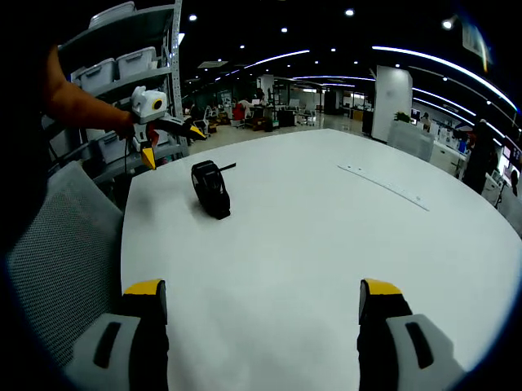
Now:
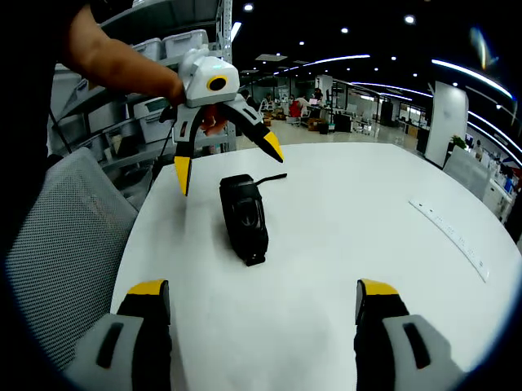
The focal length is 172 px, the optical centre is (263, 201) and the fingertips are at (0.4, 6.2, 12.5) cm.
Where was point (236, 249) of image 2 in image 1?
[209, 212]
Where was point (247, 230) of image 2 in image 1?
[216, 194]
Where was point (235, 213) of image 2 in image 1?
[206, 183]
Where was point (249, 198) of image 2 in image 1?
[213, 171]
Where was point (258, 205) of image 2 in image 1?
[220, 177]
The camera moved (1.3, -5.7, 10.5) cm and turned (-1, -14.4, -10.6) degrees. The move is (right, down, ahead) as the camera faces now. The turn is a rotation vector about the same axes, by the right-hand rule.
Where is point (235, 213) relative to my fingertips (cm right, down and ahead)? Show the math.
Match in image 1: (206, 183)
Lens distortion: small
With the camera's turn undone = (206, 183) rotated by (1, 14.4, 10.6) degrees = (255, 175)
Disparity in y = 175 - 213 = -38 px
Pixels from centre = 175 - 201 = -26 px
Depth = (focal length * move down - pixels from centre * move ahead) / disparity = (172 * (-5.7) - (-26) * 10.5) / (-38) = (-980.4 - (-273)) / (-38) = -707.4 / (-38) = 18.6 cm
Right of the camera = (x - centre x) * depth / focal length = (235 - 263) * 18.6 / 172 = -3.0 cm
Down from the camera = (y - centre y) * depth / focal length = (213 - 201) * 18.6 / 172 = 1.3 cm
From the fingertips = (right, down, depth) - fingertips = (-3.0, 1.3, 18.6) - (0.4, 6.2, 12.5) = (-3.4, -4.9, 6.1) cm
If I closed now, would that point be between the fingertips? no
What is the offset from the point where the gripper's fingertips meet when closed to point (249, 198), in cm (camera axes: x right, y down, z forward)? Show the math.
Match in image 1: (213, 171)
Lens distortion: small
With the camera's turn undone = (213, 171) rotated by (1, 14.4, 10.6) degrees = (264, 165)
Disparity in y = 165 - 198 = -33 px
Pixels from centre = 165 - 201 = -36 px
Depth = (focal length * move down - pixels from centre * move ahead) / disparity = (172 * (-5.7) - (-36) * 10.5) / (-33) = (-980.4 - (-378)) / (-33) = -602.4 / (-33) = 18.3 cm
Right of the camera = (x - centre x) * depth / focal length = (249 - 263) * 18.3 / 172 = -1.5 cm
Down from the camera = (y - centre y) * depth / focal length = (198 - 201) * 18.3 / 172 = -0.3 cm
From the fingertips = (right, down, depth) - fingertips = (-1.5, -0.3, 18.3) - (0.4, 6.2, 12.5) = (-1.9, -6.5, 5.8) cm
If I closed now, would that point be between the fingertips? no
